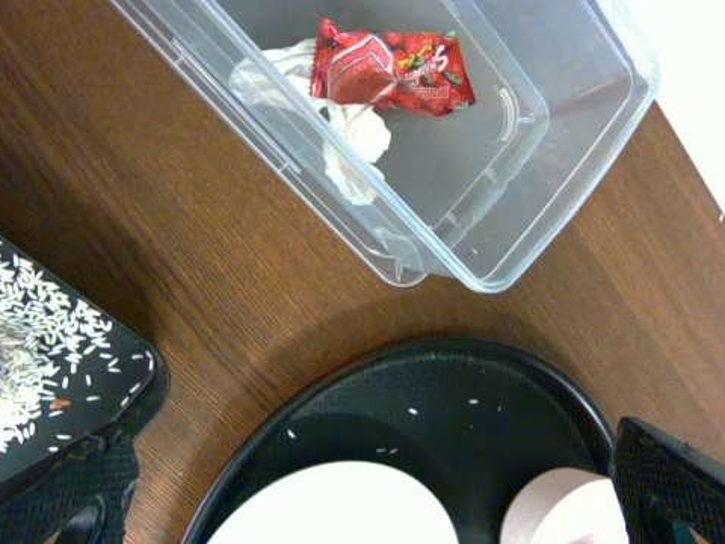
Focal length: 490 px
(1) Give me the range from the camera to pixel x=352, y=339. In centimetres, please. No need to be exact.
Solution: 33 centimetres.
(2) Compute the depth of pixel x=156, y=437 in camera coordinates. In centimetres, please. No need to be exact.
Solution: 29 centimetres.
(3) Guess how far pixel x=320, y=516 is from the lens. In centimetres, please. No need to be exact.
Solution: 32 centimetres.
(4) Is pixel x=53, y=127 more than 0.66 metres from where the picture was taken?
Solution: No.
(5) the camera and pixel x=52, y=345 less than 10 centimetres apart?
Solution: No.
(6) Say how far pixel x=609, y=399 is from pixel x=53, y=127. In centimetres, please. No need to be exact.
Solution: 45 centimetres.
